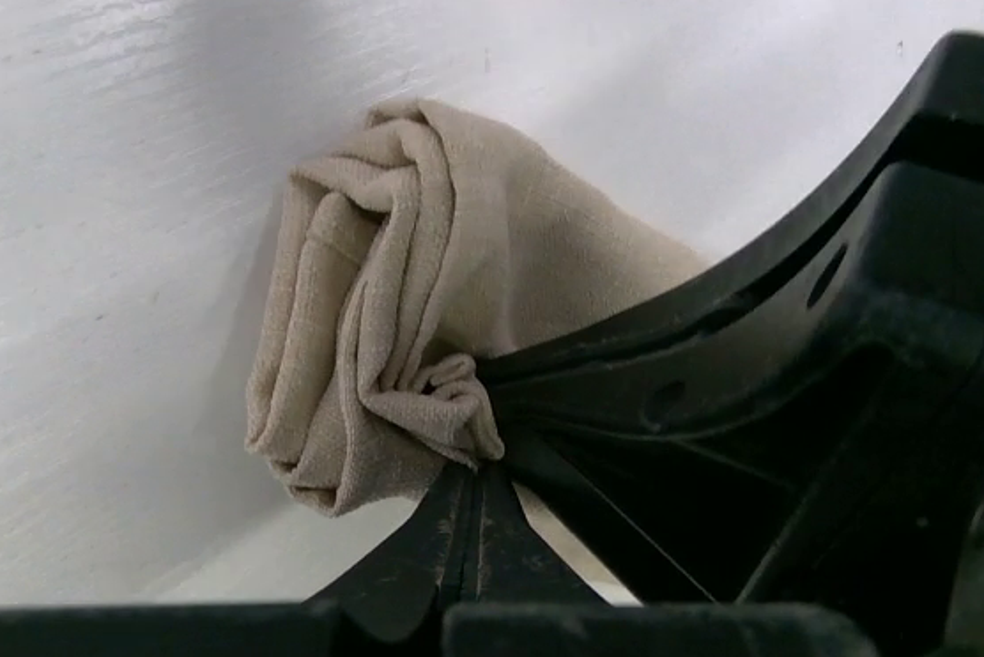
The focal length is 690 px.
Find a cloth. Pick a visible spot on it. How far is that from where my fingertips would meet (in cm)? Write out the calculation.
Where the fingertips would meet: pixel (476, 477), depth ≈ 14.9 cm
Cloth: pixel (441, 248), depth ≈ 13.2 cm
Forward = object depth − fingertip depth = 13.2 − 14.9 = -1.7 cm
Right of the fingertips ≈ -0.6 cm
Down from the fingertips ≈ -4.5 cm
Total distance = √(forward² + right² + down²) = √((-1.7)² + (-0.6)² + (-4.5)²) = 4.8 cm
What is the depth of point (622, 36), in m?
0.170
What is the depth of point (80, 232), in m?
0.121
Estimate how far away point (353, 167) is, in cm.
13.3
